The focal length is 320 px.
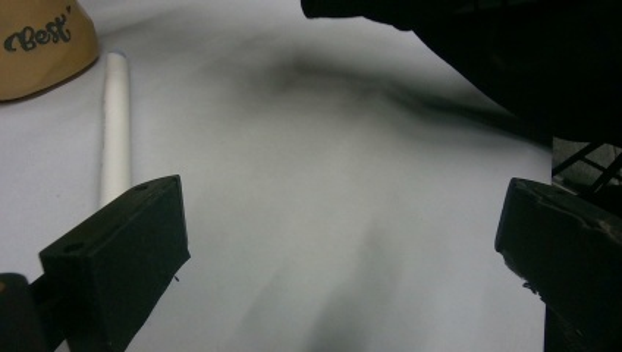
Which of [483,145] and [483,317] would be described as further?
[483,145]

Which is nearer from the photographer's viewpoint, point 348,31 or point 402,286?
point 402,286

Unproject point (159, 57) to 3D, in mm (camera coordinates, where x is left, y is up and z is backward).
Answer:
(108, 84, -225)

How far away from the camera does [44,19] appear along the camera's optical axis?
0.164 meters

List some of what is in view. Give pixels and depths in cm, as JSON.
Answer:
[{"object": "cup", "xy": [44, 44], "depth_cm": 16.9}, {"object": "white stick", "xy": [115, 125], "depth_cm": 16.6}]

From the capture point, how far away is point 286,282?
0.142m

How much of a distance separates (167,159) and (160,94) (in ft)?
0.182

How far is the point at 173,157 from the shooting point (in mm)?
173

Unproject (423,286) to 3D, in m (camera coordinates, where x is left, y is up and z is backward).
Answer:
(-0.054, -0.053, -0.153)

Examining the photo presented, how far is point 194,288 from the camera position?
133 mm

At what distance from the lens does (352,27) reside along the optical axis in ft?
1.022

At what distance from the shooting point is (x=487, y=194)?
201 millimetres

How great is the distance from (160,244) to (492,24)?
0.209 meters

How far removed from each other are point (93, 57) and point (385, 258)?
21.8 cm

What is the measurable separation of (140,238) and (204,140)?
125mm

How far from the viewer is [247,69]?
0.772 ft

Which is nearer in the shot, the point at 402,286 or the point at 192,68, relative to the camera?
the point at 402,286

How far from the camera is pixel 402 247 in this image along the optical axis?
0.165m
